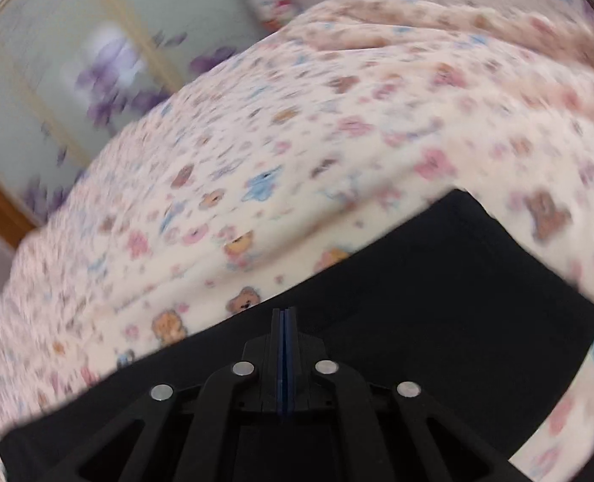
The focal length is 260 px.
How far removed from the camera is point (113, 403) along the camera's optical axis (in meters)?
0.138

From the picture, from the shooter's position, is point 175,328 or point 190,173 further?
point 190,173

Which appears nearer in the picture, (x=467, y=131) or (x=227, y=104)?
(x=467, y=131)

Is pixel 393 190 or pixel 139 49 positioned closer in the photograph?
pixel 393 190

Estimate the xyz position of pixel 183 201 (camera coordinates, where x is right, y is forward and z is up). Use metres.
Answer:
(-0.128, 0.274, 0.045)

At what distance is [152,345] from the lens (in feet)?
0.539

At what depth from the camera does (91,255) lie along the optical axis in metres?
0.317

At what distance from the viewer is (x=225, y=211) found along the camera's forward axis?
223mm

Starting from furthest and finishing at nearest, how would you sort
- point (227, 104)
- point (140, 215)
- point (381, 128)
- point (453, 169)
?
point (227, 104)
point (140, 215)
point (381, 128)
point (453, 169)

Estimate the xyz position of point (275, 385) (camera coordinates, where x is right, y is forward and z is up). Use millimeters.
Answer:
(-6, 68, -42)

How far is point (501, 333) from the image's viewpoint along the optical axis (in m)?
0.084

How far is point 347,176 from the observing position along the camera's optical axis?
7.35 inches

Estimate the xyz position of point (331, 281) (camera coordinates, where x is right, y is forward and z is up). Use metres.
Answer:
(0.019, 0.142, -0.022)

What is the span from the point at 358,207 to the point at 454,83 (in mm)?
188

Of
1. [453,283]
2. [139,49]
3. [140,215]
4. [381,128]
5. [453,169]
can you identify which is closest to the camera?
[453,283]

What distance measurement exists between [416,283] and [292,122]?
0.230 meters

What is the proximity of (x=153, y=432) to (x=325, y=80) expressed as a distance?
0.397 metres

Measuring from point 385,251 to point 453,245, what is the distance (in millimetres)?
37

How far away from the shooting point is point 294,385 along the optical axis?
0.067m

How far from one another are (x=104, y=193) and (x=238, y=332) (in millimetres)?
594

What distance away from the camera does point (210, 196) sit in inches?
9.93

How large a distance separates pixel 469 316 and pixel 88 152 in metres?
2.117

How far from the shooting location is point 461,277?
10.6cm
